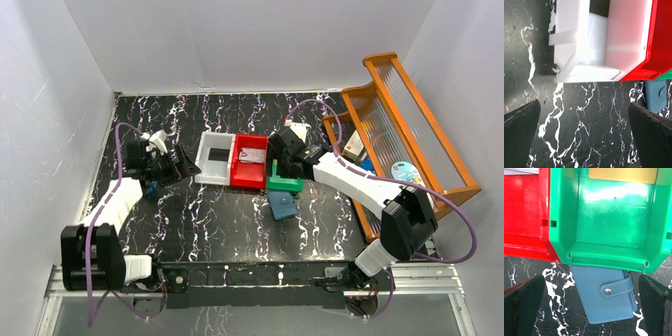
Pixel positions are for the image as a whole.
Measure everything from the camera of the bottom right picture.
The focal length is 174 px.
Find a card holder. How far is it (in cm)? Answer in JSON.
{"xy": [605, 298], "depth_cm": 25.0}
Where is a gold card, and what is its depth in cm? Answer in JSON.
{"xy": [623, 170], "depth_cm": 21.9}
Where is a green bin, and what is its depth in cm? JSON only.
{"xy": [613, 228], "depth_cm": 23.9}
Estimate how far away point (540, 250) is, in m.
0.22
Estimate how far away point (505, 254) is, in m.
0.23
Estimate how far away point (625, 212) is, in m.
0.23
